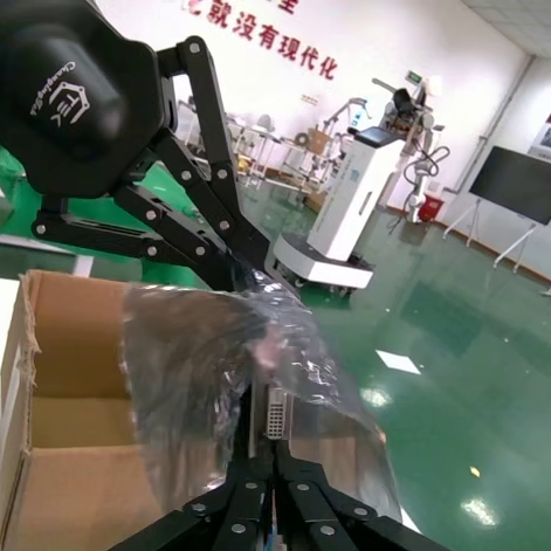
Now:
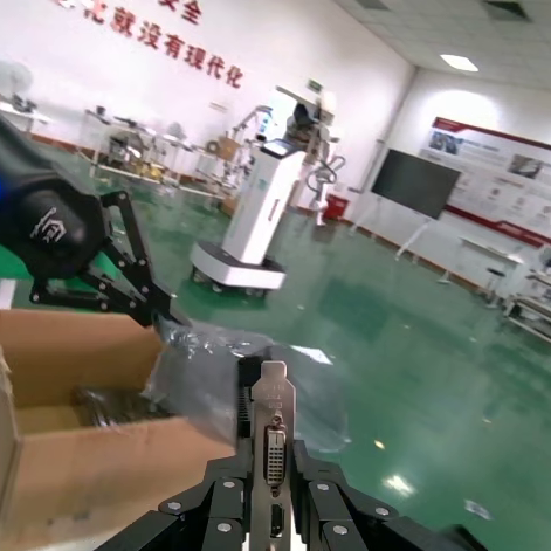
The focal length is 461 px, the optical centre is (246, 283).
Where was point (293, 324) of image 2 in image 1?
[376, 327]
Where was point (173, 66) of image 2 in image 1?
[267, 56]
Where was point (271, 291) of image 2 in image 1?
[356, 291]
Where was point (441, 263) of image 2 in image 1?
[547, 274]
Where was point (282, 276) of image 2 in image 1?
[369, 275]
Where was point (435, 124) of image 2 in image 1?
[550, 119]
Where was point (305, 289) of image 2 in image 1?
[392, 292]
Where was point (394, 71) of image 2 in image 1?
[505, 61]
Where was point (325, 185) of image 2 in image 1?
[425, 178]
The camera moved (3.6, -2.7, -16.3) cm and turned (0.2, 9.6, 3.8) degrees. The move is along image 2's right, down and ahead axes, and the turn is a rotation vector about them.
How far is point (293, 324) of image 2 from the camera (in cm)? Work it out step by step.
Same point in image 1: (376, 327)
Lens distortion: small
Without the rotation = (376, 327) rotated by (-0.2, -9.6, -3.8) degrees = (298, 321)
Disparity in x = 298 − 293 = 5 px, too small to triangulate
Estimated depth ≈ 340.6 cm
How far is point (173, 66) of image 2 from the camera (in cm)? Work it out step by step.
Same point in image 1: (267, 56)
Lens distortion: small
Without the rotation = (267, 56) rotated by (-0.2, -9.6, -3.8) degrees = (174, 58)
Disparity in y = 58 − 66 = -8 px, too small to triangulate
Estimated depth ≈ 566.0 cm
